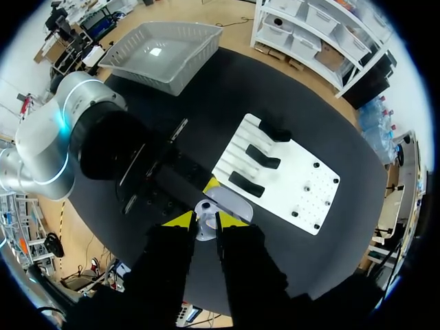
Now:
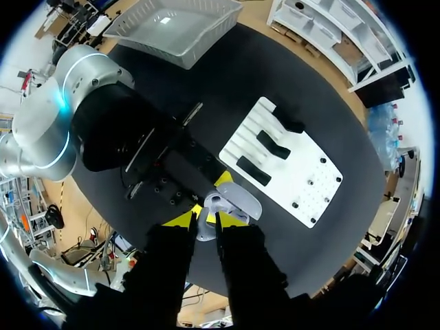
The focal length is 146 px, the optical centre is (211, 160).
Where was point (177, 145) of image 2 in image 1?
[165, 158]
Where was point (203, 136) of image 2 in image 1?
[194, 157]
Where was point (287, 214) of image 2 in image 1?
[288, 224]
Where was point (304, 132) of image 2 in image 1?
[291, 140]
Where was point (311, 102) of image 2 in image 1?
[296, 111]
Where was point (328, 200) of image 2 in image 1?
[329, 203]
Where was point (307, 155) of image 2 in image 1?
[299, 162]
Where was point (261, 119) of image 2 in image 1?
[248, 135]
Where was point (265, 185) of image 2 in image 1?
[259, 196]
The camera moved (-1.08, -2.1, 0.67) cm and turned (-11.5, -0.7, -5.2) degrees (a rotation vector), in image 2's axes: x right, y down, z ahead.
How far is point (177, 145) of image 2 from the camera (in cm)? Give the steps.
Match in image 1: (165, 158)
Lens distortion: small
Corrected for the turn = (165, 158) rotated by (11.5, 0.7, 5.2) degrees = (168, 124)
Shift in y = 124 − 145 = -21 px
Pixels from centre = 124 − 160 = -36 px
Depth = (focal length × move down − pixels from centre × move ahead) ÷ shift = (146 × (-2.1) − (-36) × 0.67) ÷ (-21) = (-306.6 − (-24.12)) ÷ (-21) = -282.48 ÷ (-21) = 13.5 cm
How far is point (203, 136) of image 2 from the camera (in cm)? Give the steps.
Match in image 1: (194, 157)
Lens distortion: small
Corrected for the turn = (194, 157) rotated by (11.5, 0.7, 5.2) degrees = (197, 126)
Shift in y = 126 − 136 = -10 px
Pixels from centre = 126 − 160 = -34 px
Depth = (focal length × move down − pixels from centre × move ahead) ÷ shift = (146 × (-2.1) − (-34) × 0.67) ÷ (-10) = (-306.6 − (-22.78)) ÷ (-10) = -283.82 ÷ (-10) = 28.4 cm
